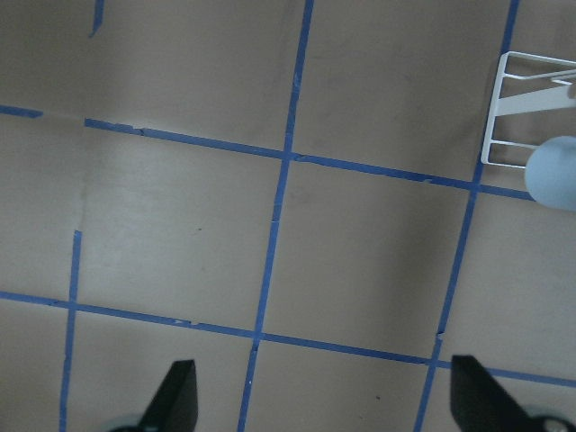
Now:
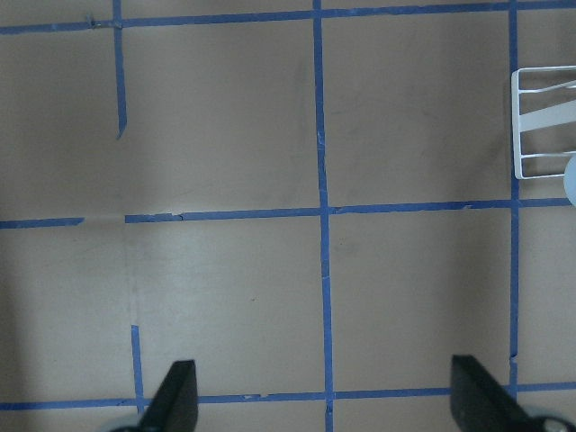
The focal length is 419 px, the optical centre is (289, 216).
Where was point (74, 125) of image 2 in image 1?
[48, 14]
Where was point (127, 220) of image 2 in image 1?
[86, 124]
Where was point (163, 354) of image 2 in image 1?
[102, 264]
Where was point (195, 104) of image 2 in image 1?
[176, 18]
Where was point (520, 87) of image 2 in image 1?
[506, 71]
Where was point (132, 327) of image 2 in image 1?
[75, 232]
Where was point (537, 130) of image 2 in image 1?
[513, 117]
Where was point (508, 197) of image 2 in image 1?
[470, 179]
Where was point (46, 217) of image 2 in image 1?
[5, 104]
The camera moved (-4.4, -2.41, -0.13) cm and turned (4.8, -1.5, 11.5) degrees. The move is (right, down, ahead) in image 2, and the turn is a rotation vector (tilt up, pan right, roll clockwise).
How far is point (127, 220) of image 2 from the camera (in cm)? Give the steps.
Match in image 1: (86, 124)
Lens distortion: small
With the camera's turn undone = (86, 124) rotated by (-4.8, 1.5, -11.5) degrees = (91, 201)
Disparity in x = 91 - 127 = -36 px
Pixels from centre = 91 - 289 = -198 px
Depth = (focal length · move right - pixels from centre · move ahead) / disparity = (419 · (-4.4) - (-198) · (-0.13)) / (-36) = (-1843.6 - 25.74) / (-36) = -1869.34 / (-36) = 51.9 cm
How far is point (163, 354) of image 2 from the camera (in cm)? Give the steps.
Match in image 1: (102, 264)
Lens distortion: small
With the camera's turn undone = (102, 264) rotated by (-4.8, 1.5, -11.5) degrees = (129, 335)
Disparity in x = 129 - 163 = -34 px
Pixels from centre = 129 - 289 = -160 px
Depth = (focal length · move right - pixels from centre · move ahead) / disparity = (419 · (-4.4) - (-160) · (-0.13)) / (-34) = (-1843.6 - 20.8) / (-34) = -1864.4 / (-34) = 54.8 cm
